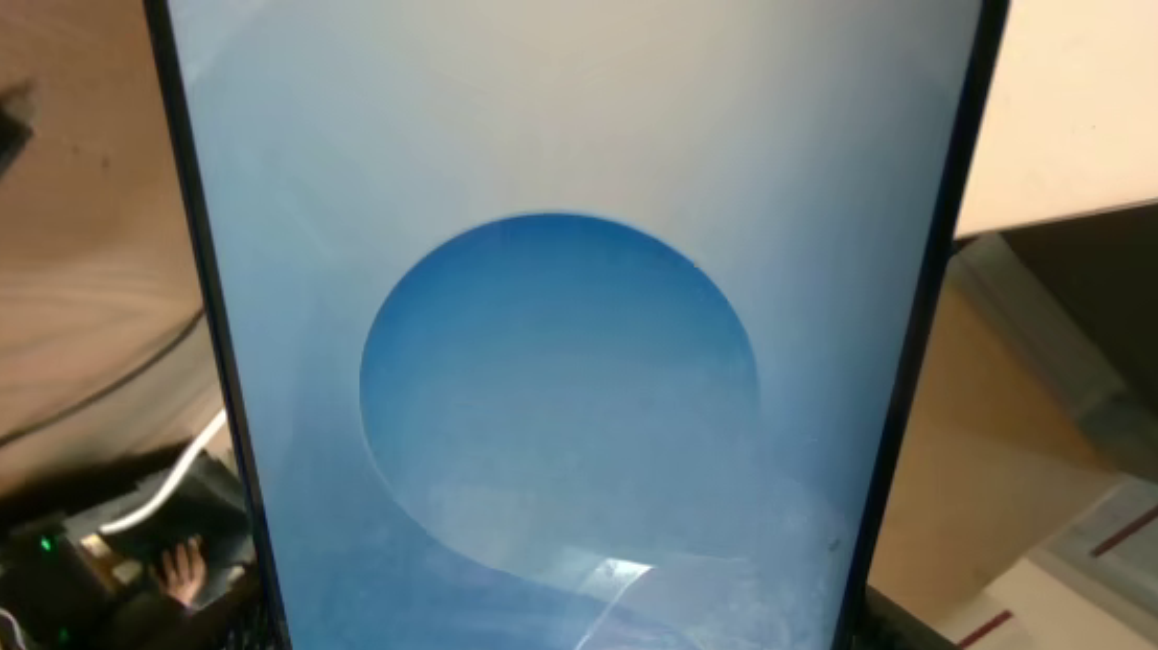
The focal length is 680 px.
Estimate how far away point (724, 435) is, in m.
0.077
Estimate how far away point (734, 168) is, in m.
0.066
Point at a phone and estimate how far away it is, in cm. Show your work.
Position in the image: (571, 216)
Endpoints: (224, 376), (914, 376)
Apparent size = 914 - 224 = 690 px
Actual size ≈ 7.6 cm
Depth = focal length · actual size / apparent size = 680 · 7.6 / 690 = 7.5 cm
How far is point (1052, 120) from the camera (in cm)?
51.0
